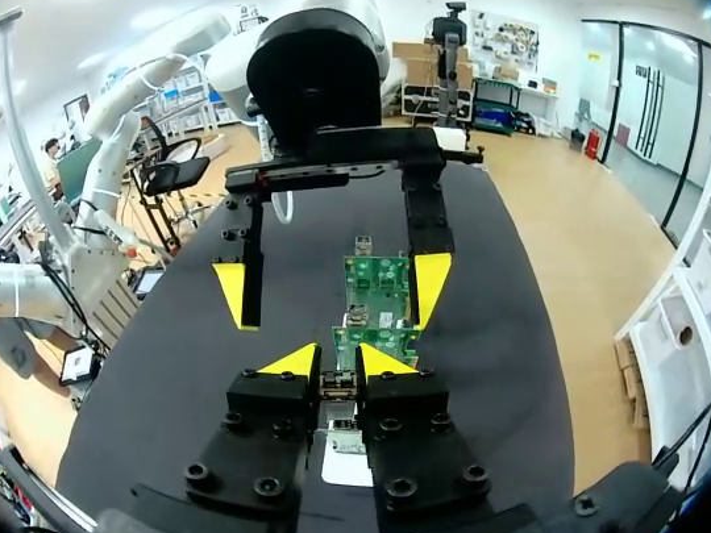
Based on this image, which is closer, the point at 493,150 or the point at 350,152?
the point at 350,152

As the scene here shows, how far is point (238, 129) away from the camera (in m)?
3.69

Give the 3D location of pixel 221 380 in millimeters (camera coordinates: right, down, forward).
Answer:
(-169, 150, 306)

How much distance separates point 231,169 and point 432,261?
0.14m

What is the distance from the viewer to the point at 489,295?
389 millimetres

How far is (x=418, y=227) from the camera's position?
13.9cm

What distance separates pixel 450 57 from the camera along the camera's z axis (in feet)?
5.30

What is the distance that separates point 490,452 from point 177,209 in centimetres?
246.1

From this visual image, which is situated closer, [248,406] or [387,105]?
[248,406]

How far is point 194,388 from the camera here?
0.963 ft

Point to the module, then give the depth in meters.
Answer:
[337, 387], 0.099 meters

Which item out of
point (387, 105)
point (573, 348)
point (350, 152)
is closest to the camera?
point (350, 152)

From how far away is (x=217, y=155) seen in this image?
2.95 metres

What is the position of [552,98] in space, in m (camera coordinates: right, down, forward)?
(3.049, -2.483, 2.845)

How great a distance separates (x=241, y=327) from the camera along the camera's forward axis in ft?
0.45

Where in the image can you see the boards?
[379,286]

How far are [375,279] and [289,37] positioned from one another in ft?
0.71

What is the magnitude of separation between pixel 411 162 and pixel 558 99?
4798mm

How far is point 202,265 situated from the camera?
0.46m
